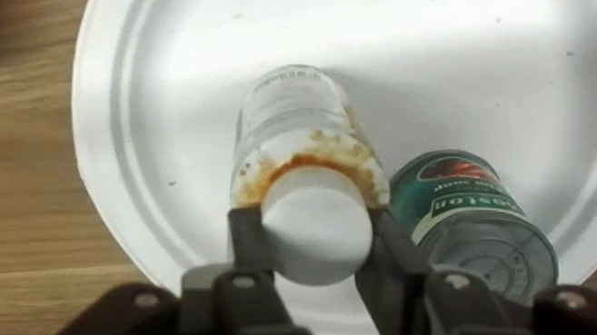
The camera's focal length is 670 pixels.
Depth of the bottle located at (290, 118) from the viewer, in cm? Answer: About 18.5 cm.
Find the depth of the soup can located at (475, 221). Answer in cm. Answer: About 21.8 cm.
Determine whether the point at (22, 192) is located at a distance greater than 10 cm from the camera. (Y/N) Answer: Y.
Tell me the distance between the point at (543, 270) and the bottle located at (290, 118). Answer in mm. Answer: About 98 mm.
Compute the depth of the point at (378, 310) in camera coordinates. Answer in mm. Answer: About 160 mm.
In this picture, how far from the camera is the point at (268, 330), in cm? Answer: About 10.5 cm.
